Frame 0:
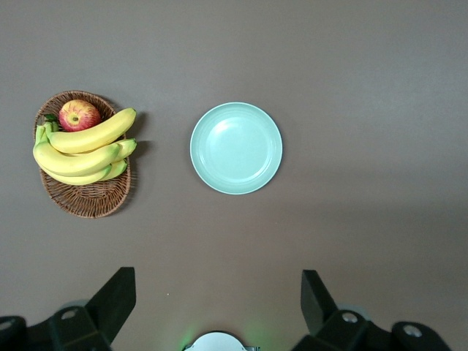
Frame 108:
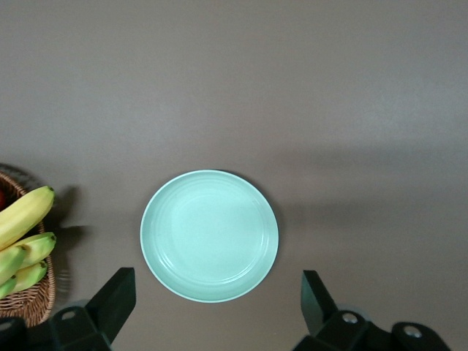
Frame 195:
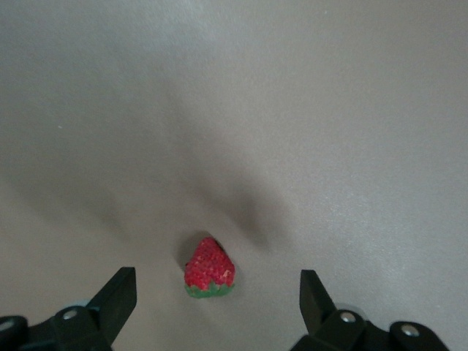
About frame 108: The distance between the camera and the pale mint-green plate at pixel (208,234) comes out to 0.428 metres.
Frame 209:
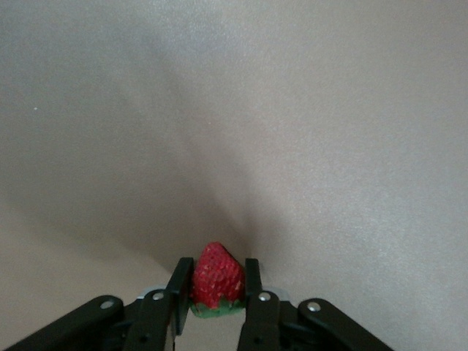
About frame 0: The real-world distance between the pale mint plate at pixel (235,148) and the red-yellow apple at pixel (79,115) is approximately 0.325 metres.
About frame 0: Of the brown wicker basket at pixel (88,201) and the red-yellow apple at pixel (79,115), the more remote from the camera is the brown wicker basket.
